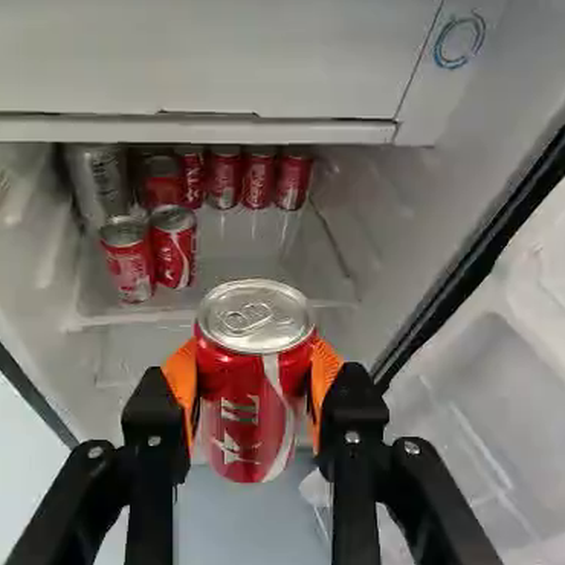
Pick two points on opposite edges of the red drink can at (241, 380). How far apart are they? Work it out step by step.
Physical span: about 4.6 cm
Edge pixels: (199, 380), (306, 380)
Span in pixels = 306 - 199 = 107 px
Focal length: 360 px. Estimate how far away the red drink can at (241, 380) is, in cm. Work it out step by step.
Distance from the camera = focal length * physical span / span in pixels = 360 * 4.6 / 107 = 15.5 cm
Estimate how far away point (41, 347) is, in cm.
38.6
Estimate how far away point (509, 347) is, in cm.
26.0
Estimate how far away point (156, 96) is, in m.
0.270
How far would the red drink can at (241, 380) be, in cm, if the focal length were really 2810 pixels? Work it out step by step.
Distance from the camera = focal length * physical span / span in pixels = 2810 * 4.6 / 107 = 120.8 cm
